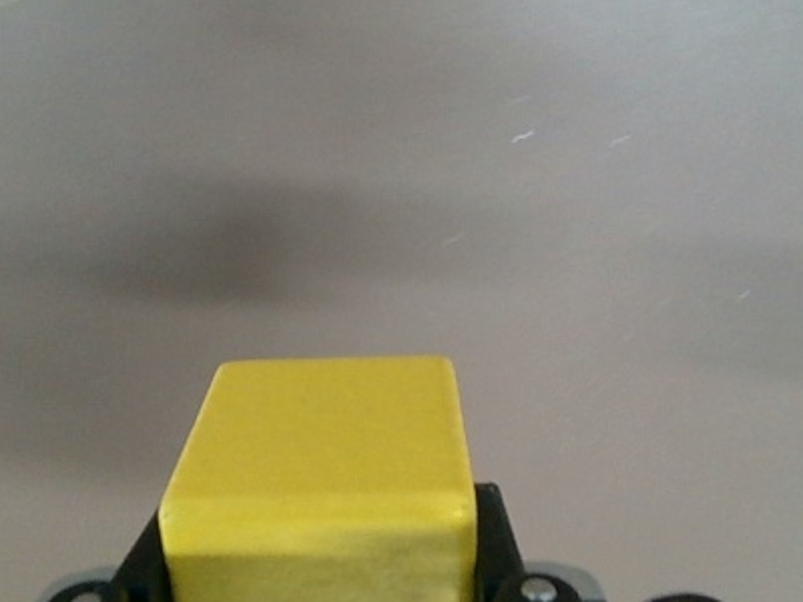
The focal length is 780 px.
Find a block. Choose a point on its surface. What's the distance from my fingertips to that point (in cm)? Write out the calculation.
Where the fingertips would meet: pixel (333, 520), depth ≈ 16.4 cm
Block: pixel (320, 516), depth ≈ 12.0 cm
Ahead = object depth - fingertip depth = 12.0 - 16.4 = -4.4 cm
Right of the fingertips ≈ 0.1 cm
Down from the fingertips ≈ -1.7 cm
Total distance = √(ahead² + right² + down²) = √((-4.4)² + 0.1² + (-1.7)²) = 4.7 cm
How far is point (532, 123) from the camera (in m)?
0.306
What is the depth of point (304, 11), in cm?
30.0
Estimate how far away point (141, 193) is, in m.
0.333
